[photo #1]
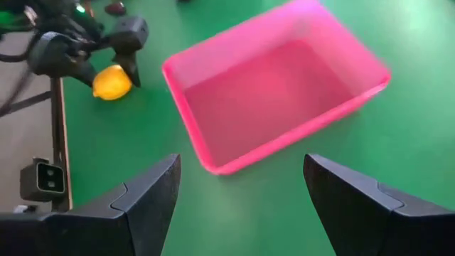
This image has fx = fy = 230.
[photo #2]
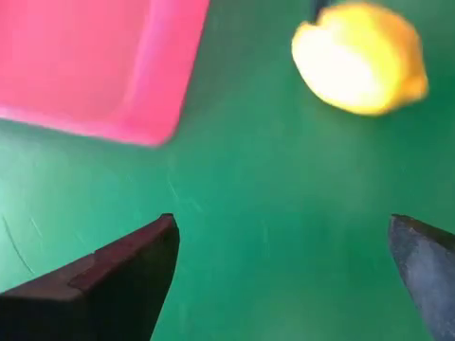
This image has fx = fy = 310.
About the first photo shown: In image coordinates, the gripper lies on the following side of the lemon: right.
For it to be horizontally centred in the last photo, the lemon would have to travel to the left.
